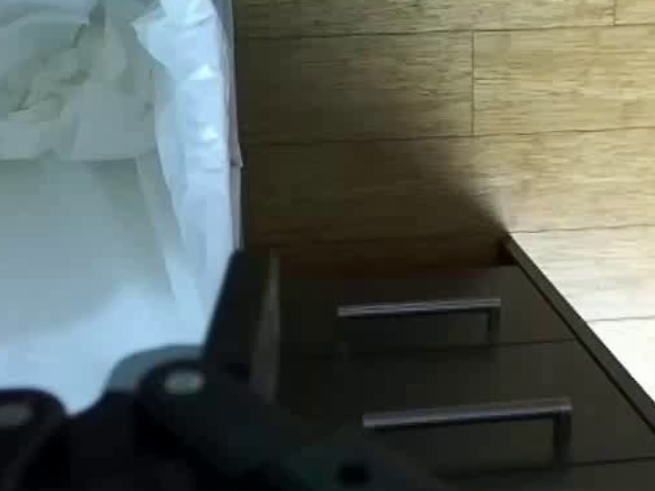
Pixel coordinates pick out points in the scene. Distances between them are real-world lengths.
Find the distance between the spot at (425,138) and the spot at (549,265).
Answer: About 0.27m.
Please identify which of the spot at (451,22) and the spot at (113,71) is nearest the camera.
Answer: The spot at (113,71).
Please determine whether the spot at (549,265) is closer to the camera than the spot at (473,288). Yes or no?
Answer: No.
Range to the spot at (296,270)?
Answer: About 1.38m.
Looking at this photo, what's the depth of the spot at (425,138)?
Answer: About 1.33m.
